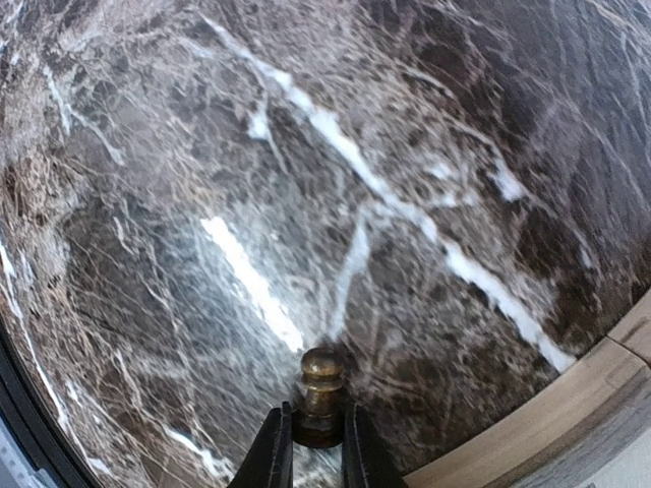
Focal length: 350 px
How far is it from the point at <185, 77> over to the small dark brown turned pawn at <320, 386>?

103 mm.

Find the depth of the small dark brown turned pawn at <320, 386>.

88 mm.

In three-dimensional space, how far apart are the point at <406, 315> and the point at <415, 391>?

24 mm.

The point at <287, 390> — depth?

100 mm.

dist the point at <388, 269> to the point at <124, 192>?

90 mm.

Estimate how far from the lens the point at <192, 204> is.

102 mm.

